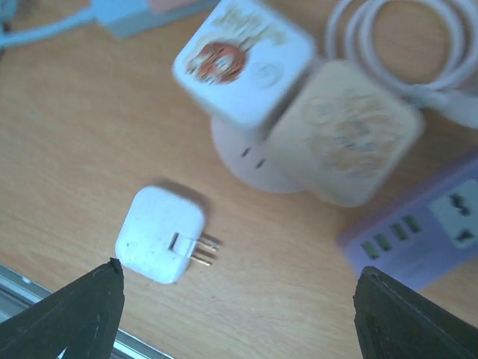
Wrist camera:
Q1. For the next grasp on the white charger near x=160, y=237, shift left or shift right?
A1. left

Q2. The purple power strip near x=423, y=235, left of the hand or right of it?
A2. right

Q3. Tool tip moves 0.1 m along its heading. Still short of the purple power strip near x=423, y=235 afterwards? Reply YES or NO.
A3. NO

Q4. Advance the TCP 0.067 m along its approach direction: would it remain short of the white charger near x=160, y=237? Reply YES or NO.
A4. YES

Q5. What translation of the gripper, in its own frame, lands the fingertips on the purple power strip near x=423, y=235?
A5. 0.118 m to the right, 0.042 m down, 0.081 m forward

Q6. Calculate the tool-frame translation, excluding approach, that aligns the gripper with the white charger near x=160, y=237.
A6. 0.059 m to the left, 0.063 m down

